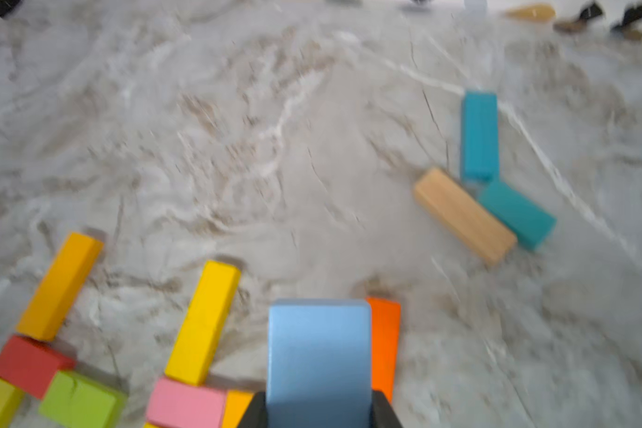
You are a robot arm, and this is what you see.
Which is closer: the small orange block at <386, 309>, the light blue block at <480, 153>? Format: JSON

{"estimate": "small orange block"}

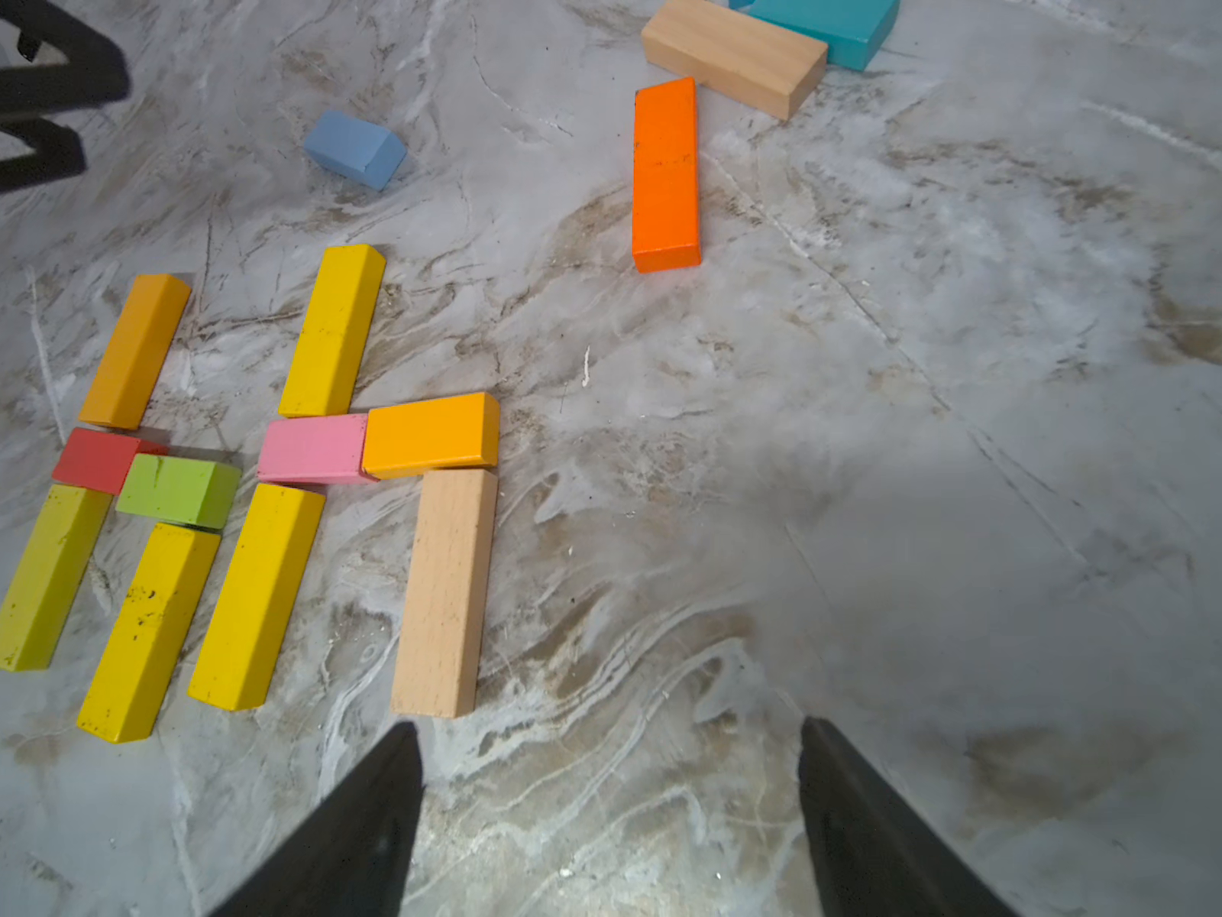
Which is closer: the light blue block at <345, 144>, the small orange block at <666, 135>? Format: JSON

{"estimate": "small orange block"}

